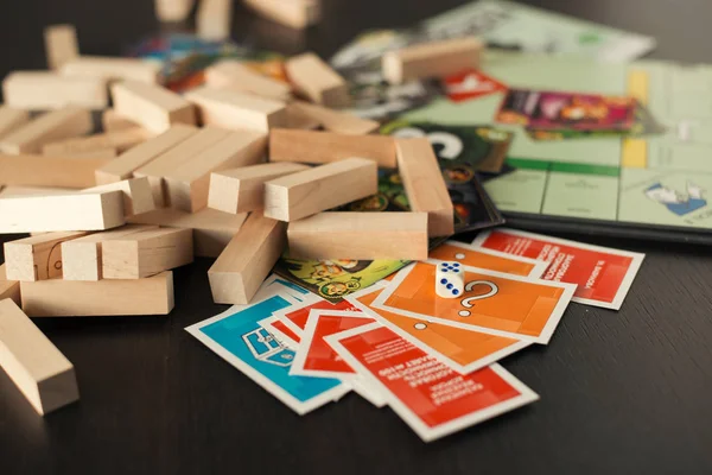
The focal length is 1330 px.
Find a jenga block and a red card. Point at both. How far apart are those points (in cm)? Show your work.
Jenga block: at (99, 297), depth ≈ 64.2 cm
Red card: at (572, 264), depth ≈ 68.5 cm
Offset across the image ≈ 23.5 cm
Depth offset = 68.5 − 64.2 = 4.3 cm
Distance = √(offset across the image² + depth offset²) = √(23.5² + 4.3²) = 23.9 cm
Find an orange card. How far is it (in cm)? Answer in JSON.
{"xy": [482, 302], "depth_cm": 64.9}
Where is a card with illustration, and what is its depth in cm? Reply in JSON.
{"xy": [428, 382], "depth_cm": 58.9}
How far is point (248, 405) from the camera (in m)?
0.58
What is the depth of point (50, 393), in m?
0.58
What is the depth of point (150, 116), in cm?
81.1
